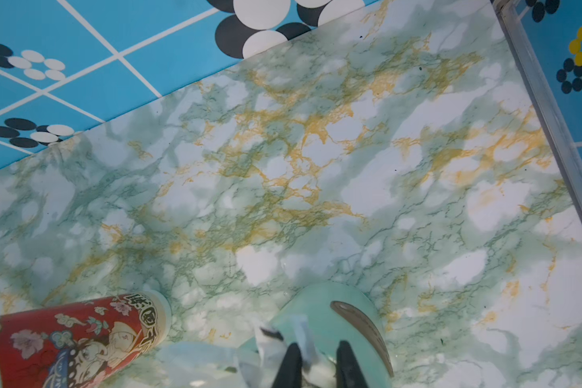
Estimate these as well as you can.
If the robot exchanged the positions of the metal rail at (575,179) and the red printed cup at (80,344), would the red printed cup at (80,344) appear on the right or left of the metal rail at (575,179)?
right
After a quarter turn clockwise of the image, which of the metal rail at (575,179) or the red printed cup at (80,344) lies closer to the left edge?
the red printed cup
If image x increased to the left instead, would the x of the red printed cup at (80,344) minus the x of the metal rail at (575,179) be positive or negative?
positive
